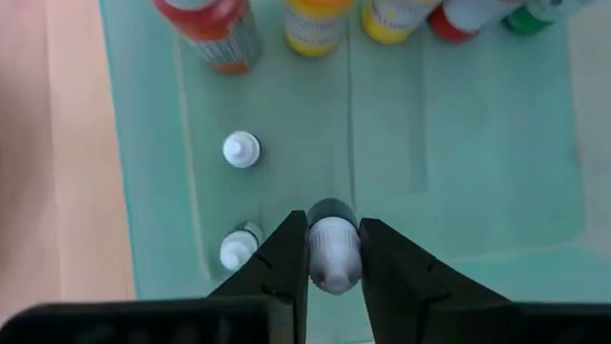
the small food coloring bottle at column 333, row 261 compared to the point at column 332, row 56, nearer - The small food coloring bottle at column 333, row 261
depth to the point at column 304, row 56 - 203 mm
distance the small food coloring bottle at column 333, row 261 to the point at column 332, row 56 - 149 mm
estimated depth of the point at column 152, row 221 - 204 mm
